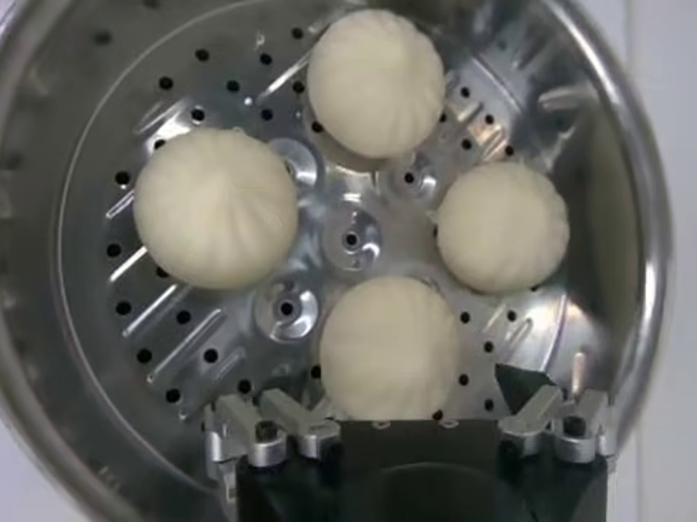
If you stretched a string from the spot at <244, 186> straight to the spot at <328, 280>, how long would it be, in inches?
Straight-line distance, the spot at <244, 186> to the spot at <328, 280>: 2.7 inches.
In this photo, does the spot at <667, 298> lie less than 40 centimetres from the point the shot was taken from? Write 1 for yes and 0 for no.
1
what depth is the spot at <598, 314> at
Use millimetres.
In camera coordinates, the spot at <598, 314> has a depth of 233 millimetres.
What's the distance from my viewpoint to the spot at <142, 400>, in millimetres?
The estimated depth of the spot at <142, 400> from the camera is 222 millimetres.
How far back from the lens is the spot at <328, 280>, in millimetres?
The spot at <328, 280> lies at roughly 252 millimetres from the camera.
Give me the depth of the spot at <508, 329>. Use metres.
Along the camera's viewing axis, the spot at <508, 329> is 0.268 metres out.
